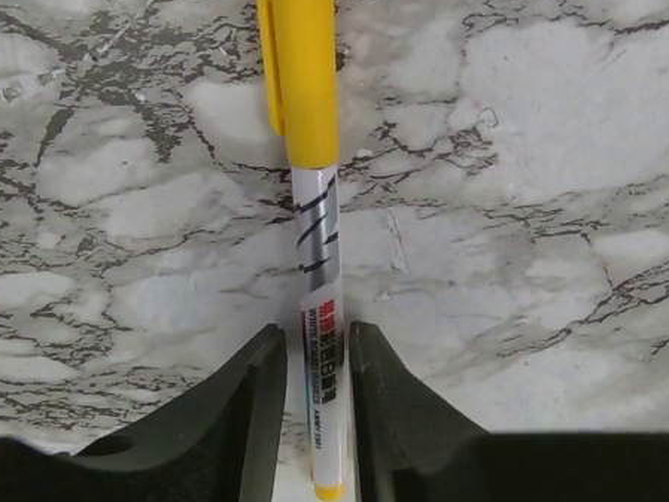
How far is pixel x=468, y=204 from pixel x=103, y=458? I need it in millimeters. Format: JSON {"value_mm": 100}
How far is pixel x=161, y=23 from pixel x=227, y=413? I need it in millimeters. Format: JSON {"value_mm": 78}
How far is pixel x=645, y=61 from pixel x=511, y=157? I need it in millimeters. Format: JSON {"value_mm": 35}
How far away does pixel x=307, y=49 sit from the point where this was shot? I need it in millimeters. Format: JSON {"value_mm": 111}
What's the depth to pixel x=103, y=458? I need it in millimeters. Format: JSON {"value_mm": 68}
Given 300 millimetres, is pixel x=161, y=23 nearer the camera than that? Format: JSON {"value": true}
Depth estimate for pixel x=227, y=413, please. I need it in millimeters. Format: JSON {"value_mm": 88}
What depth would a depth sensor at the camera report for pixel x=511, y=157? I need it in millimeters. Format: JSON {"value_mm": 136}
